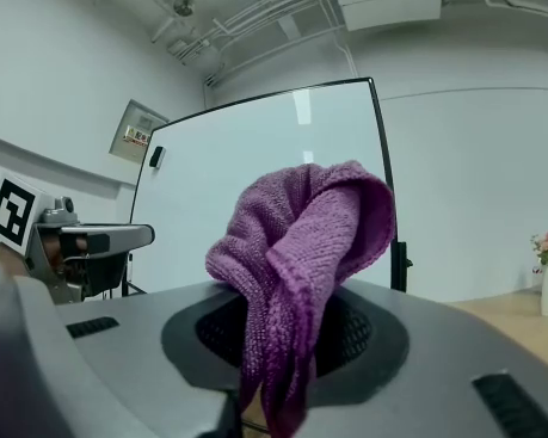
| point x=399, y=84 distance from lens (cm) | 93.1 |
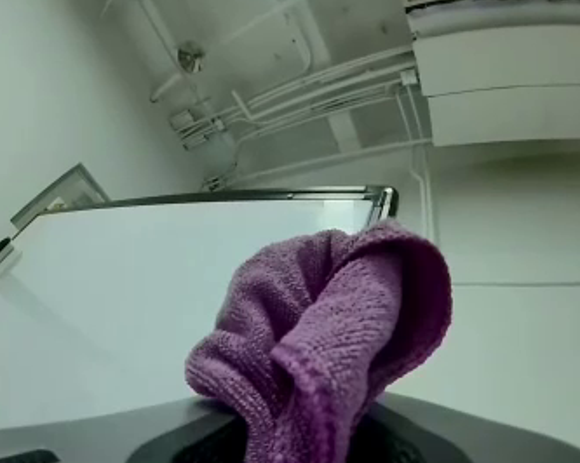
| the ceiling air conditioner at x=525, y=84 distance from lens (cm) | 81.3 |
